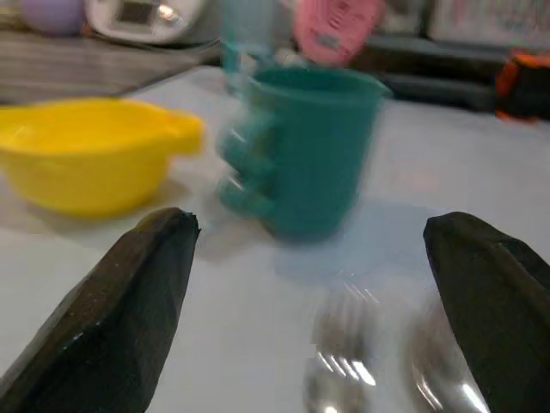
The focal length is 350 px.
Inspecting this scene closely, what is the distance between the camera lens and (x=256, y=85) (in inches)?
6.86

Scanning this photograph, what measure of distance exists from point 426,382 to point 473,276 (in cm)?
8.8

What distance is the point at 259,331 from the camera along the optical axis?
15.8cm

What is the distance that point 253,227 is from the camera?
0.744 ft

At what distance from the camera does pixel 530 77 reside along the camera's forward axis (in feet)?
1.583

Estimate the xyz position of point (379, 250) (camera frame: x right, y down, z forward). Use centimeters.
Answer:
(6.4, 3.0, 21.6)

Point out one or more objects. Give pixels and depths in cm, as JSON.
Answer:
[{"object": "blurred fork", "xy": [339, 348], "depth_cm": 15.2}, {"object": "mug", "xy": [313, 150], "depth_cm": 17.4}]

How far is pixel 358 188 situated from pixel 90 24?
93.5cm

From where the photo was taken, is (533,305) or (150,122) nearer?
(533,305)

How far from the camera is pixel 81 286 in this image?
0.062 m

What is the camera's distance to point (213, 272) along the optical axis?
0.189 m

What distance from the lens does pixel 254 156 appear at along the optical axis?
0.563 ft

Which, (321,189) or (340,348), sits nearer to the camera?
(340,348)

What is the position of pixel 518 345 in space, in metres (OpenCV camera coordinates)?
(0.044, 0.026, 0.064)

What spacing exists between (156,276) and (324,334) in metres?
0.109

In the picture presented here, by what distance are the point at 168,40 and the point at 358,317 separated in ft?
2.413

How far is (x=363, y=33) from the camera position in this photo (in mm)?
560
